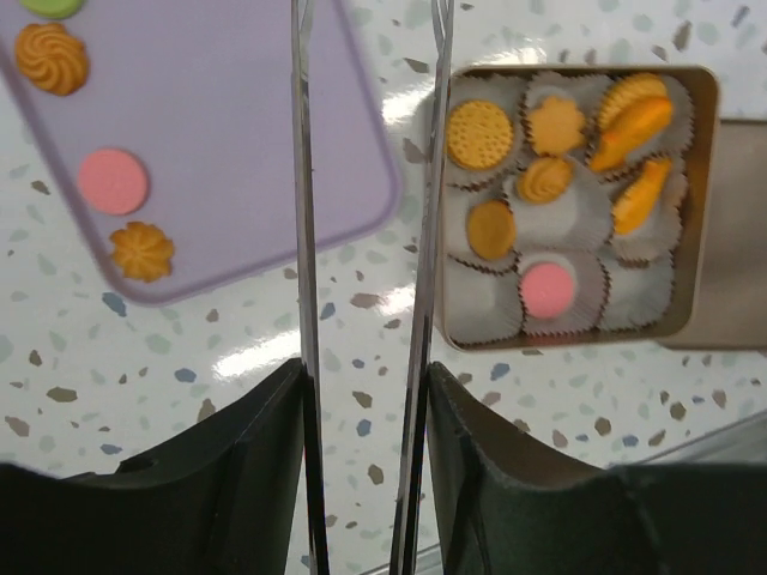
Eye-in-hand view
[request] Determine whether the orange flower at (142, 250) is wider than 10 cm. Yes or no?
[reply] No
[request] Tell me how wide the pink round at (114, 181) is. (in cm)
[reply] 4.7 cm
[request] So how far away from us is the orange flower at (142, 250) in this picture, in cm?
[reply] 32.0 cm
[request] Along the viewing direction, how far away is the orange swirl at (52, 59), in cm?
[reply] 28.7 cm
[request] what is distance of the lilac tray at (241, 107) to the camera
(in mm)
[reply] 317 mm
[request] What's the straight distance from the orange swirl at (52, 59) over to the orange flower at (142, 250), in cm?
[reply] 12.7 cm
